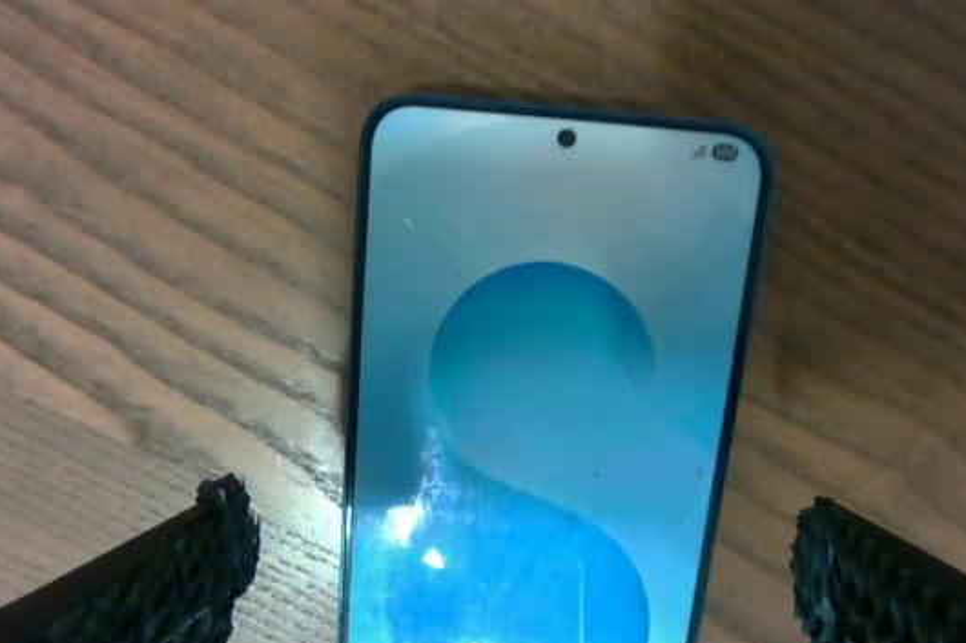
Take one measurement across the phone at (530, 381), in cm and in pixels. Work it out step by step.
Physical size ≈ 7.4 cm
Opposite edges: (351, 373), (737, 392)
Apparent size = √((737 - 351)² + (392 - 373)²) = 386 px
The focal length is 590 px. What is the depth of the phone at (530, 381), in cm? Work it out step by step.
Distance from the camera = focal length · physical size / apparent size = 590 · 7.4 / 386 = 11.3 cm
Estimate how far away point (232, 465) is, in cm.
12.7
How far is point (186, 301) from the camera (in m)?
0.122
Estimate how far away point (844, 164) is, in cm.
11.4
